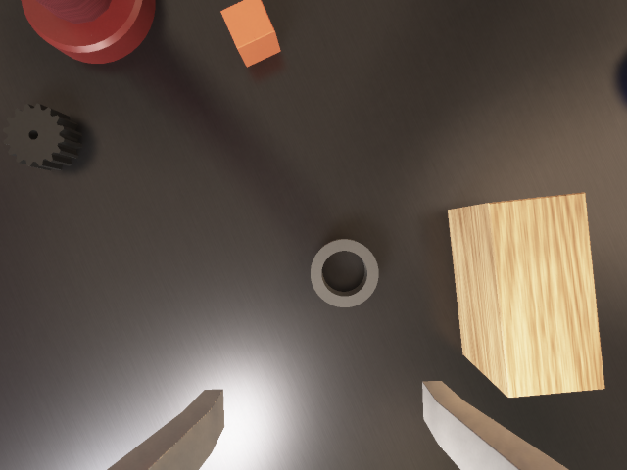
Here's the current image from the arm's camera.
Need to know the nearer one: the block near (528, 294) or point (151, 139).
the block near (528, 294)
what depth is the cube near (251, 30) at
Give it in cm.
24 cm
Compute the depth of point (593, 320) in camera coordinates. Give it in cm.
19 cm
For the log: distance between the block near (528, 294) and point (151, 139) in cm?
28 cm
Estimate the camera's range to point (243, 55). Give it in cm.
25 cm
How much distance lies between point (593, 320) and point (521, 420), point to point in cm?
12 cm
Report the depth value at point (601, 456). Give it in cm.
26 cm
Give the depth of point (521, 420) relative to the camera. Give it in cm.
26 cm
